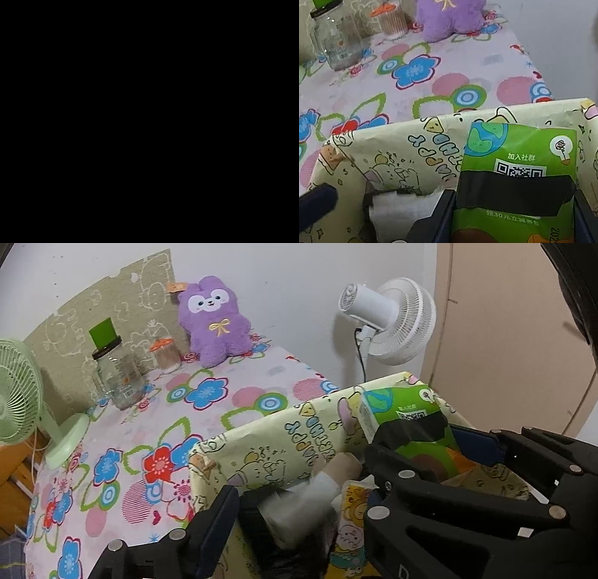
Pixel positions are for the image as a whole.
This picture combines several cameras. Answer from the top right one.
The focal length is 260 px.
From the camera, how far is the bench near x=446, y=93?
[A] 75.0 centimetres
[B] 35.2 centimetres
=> B
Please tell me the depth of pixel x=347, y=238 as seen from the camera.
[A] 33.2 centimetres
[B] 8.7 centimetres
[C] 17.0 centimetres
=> C
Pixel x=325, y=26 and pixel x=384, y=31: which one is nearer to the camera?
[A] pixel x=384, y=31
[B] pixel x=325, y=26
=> B
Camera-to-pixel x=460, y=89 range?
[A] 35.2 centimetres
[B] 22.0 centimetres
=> A
